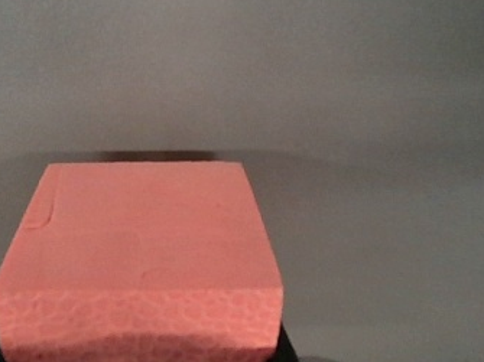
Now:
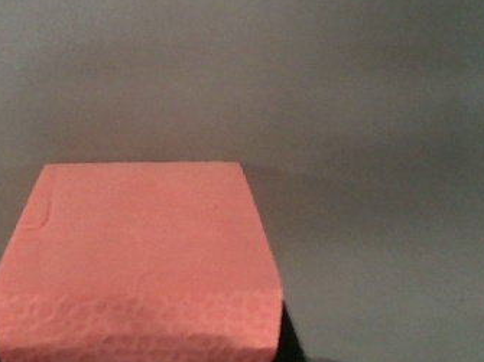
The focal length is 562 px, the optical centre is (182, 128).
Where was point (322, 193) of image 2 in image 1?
[348, 271]
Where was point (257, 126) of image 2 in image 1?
[295, 217]
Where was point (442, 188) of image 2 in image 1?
[450, 268]
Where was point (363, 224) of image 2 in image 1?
[382, 296]
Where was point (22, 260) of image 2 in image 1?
moved
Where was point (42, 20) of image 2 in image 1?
[123, 136]
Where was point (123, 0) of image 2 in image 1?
[189, 121]
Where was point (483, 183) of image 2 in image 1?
out of view
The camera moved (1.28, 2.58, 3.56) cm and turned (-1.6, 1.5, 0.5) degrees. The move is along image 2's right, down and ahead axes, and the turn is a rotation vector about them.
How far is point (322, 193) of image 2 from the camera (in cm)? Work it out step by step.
Same point in image 1: (348, 271)
Lens distortion: small
With the camera's turn undone = (348, 271) rotated by (1.6, -1.5, -0.5) degrees = (332, 252)
Shift in y = 252 - 193 = 59 px
Pixels from centre = 252 - 128 = 124 px
Depth = (focal length * move down - pixels from centre * move ahead) / shift = (562 * 2.58 - 124 * 3.56) / 59 = (1449.96 - 441.44) / 59 = 1008.52 / 59 = 17.1 cm
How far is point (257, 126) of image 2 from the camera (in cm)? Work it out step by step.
Same point in image 1: (295, 217)
Lens distortion: small
With the camera's turn undone = (295, 217) rotated by (1.6, -1.5, -0.5) degrees = (280, 200)
Shift in y = 200 - 126 = 74 px
Pixels from centre = 200 - 128 = 72 px
Depth = (focal length * move down - pixels from centre * move ahead) / shift = (562 * 2.58 - 72 * 3.56) / 74 = (1449.96 - 256.32) / 74 = 1193.64 / 74 = 16.1 cm
